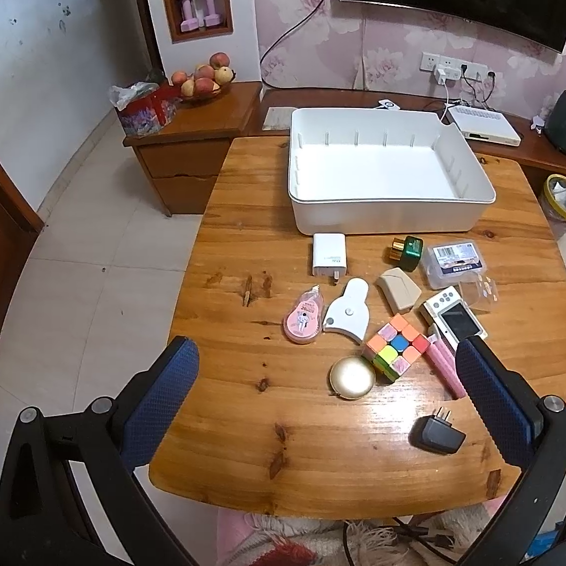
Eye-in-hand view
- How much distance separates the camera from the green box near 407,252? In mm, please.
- 405 millimeters.
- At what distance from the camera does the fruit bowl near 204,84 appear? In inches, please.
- 37.3 inches.
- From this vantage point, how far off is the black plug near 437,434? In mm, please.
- 284 millimeters.
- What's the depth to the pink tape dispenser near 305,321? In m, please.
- 0.368 meters.
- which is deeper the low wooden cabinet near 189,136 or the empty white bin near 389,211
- The low wooden cabinet.
